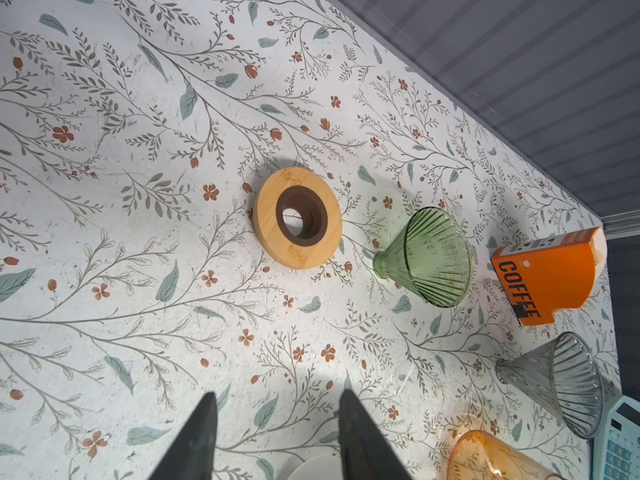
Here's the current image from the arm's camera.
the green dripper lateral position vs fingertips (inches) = right 7.0
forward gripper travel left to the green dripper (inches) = 8.9
